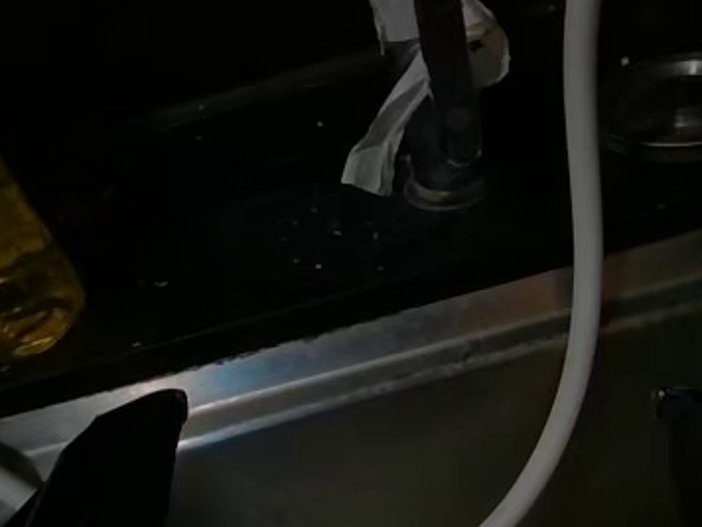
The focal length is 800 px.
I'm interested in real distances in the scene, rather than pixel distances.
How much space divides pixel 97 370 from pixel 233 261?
74 mm

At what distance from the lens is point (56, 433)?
330mm

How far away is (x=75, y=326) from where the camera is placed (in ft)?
1.144

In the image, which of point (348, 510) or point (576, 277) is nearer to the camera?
point (576, 277)

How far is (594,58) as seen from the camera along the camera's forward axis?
0.840ft

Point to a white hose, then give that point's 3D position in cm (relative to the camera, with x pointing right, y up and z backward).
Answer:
(584, 133), at (8.0, 4.5, -27.2)

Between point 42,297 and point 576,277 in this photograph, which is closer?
point 576,277

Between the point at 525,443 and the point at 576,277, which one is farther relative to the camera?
the point at 525,443

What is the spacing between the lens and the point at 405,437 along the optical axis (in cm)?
33.0

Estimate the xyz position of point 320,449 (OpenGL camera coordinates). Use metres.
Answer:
(-0.012, -0.077, -0.328)

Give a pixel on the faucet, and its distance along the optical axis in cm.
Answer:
(428,52), 25.4 cm

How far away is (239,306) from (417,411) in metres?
0.086

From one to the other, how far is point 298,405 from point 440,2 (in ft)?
0.536

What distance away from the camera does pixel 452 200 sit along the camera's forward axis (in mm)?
338

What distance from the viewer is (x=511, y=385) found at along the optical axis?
1.053 ft

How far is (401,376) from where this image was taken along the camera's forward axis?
32.0 cm

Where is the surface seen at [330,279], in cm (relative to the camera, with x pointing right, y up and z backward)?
(-0.8, -0.6, -33.2)

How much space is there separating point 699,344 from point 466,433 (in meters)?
0.100

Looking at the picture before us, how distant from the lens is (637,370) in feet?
1.041
